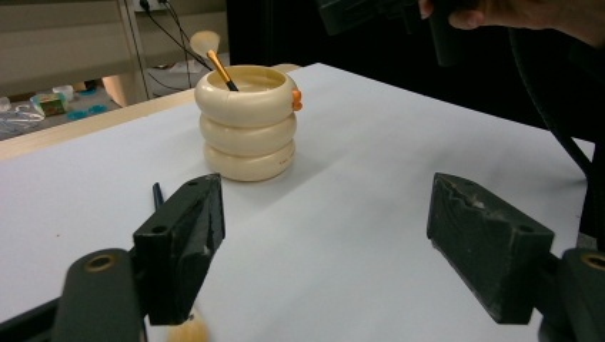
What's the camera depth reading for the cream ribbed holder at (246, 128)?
About 293 mm
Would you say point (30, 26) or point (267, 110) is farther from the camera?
Point (30, 26)
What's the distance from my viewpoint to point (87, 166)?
About 342 mm
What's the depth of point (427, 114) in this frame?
About 507 mm
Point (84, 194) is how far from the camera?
About 304 mm
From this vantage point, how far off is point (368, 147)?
About 410 mm
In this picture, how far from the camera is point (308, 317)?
About 215 mm
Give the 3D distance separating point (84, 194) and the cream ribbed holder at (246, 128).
About 174 mm
